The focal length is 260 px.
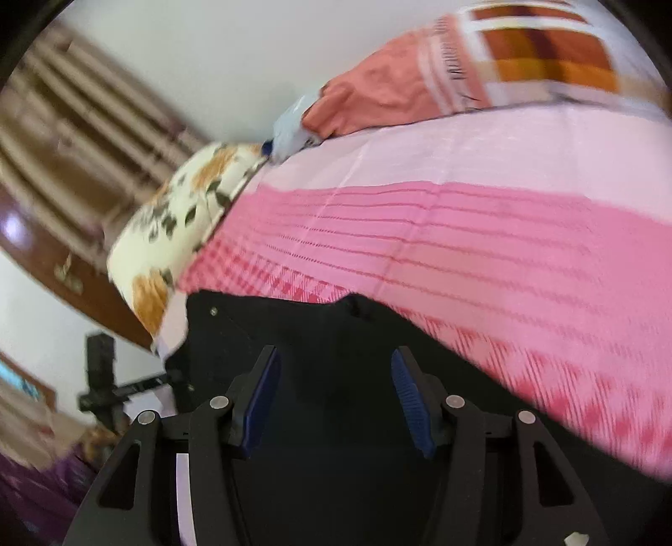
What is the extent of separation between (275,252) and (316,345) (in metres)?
0.200

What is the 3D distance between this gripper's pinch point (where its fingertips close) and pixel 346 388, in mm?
51

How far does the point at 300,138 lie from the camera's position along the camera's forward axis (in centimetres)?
48.3

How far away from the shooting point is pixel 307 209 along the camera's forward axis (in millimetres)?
368

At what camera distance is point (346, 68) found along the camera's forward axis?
42.0 cm

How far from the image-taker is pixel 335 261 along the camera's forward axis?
26.8cm

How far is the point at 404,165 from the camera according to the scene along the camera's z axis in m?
0.281

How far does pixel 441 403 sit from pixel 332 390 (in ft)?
0.359

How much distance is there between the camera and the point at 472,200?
0.196 meters

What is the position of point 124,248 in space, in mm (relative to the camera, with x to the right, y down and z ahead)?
(-685, -118, 634)

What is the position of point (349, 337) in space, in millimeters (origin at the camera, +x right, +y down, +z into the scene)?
(11, 37, 180)

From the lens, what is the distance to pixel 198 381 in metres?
0.280

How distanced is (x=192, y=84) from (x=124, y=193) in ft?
1.705

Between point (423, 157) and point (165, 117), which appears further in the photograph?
point (165, 117)

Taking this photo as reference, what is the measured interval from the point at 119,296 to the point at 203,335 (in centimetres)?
101.9

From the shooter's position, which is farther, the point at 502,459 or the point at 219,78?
the point at 219,78

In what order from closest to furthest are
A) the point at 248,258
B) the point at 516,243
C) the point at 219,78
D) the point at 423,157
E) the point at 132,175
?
1. the point at 516,243
2. the point at 423,157
3. the point at 248,258
4. the point at 219,78
5. the point at 132,175

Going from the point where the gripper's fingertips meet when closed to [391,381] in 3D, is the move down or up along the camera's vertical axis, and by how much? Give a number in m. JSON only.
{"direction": "down", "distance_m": 0.024}

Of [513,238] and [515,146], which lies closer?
[513,238]

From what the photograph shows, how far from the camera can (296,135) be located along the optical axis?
0.477 metres

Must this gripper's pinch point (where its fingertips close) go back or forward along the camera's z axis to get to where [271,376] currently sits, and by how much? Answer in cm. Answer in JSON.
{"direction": "back", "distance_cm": 3.1}

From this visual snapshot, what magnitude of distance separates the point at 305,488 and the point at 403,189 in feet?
0.955

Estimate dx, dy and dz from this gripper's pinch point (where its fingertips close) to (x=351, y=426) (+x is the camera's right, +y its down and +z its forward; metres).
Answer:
(0.010, 0.056, 0.021)

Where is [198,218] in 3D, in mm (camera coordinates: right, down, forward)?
(-352, -171, 587)

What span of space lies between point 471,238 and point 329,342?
0.137 m

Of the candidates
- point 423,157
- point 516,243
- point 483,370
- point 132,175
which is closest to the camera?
point 483,370

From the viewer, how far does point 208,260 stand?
508mm
